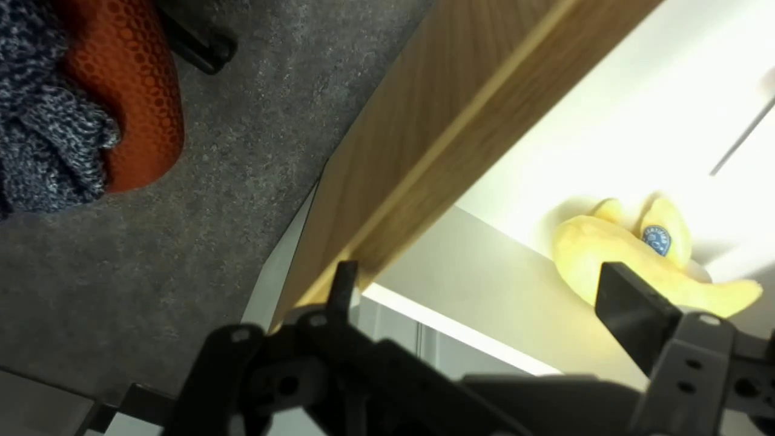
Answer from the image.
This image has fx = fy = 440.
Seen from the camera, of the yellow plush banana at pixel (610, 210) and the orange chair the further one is the orange chair.
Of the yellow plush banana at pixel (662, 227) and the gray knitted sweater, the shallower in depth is the yellow plush banana.
